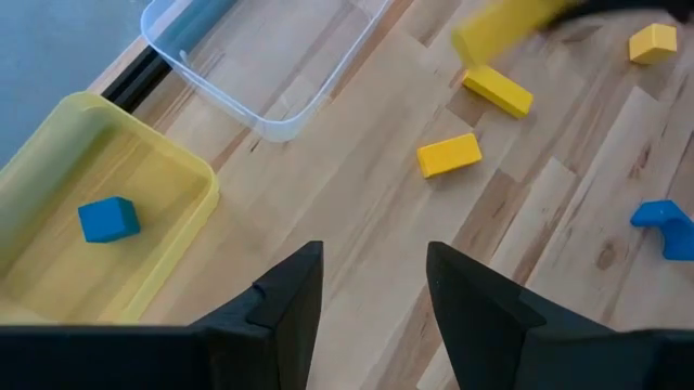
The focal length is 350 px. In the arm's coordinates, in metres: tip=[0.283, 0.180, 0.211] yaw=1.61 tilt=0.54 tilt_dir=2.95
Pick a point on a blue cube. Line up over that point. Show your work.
Blue cube: pixel (110, 222)
Spot straight below the gripper: (328, 261)
Gap right in the picture ≈ -0.175 m
Gap up in the picture ≈ 0.030 m
Picture right, in the arm's axes = (cos(yaw), sin(yaw)) = (cos(1.61), sin(1.61)) = (-0.039, 0.999)
Picture up, in the arm's axes = (-sin(yaw), cos(yaw)) = (-0.999, -0.039)
Move = gap right × picture right + gap up × picture up = -0.175 × (-0.039, 0.999) + 0.030 × (-0.999, -0.039) = (-0.023, -0.176) m
Goal = tip + move = (0.283, 0.180) + (-0.023, -0.176) = (0.260, 0.004) m
Length of the move = √((-0.023)² + (-0.176)²) = 0.177 m
Lined up before the move (within 0.02 m)? 0.177 ≥ 0.02, so no
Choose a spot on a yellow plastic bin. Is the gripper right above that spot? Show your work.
Yellow plastic bin: pixel (92, 157)
Spot straight below the gripper: (328, 261)
Gap right in the picture ≈ -0.209 m
Gap up in the picture ≈ 0.089 m
Picture right, in the arm's axes = (cos(yaw), sin(yaw)) = (cos(1.61), sin(1.61)) = (-0.039, 0.999)
Picture up, in the arm's axes = (-sin(yaw), cos(yaw)) = (-0.999, -0.039)
Move = gap right × picture right + gap up × picture up = -0.209 × (-0.039, 0.999) + 0.089 × (-0.999, -0.039) = (-0.081, -0.212) m
Goal = tip + move = (0.283, 0.180) + (-0.081, -0.212) = (0.202, -0.032) m
Length of the move = √((-0.081)² + (-0.212)²) = 0.227 m
Lined up (within 0.02 m)? 0.227 ≥ 0.02, so no
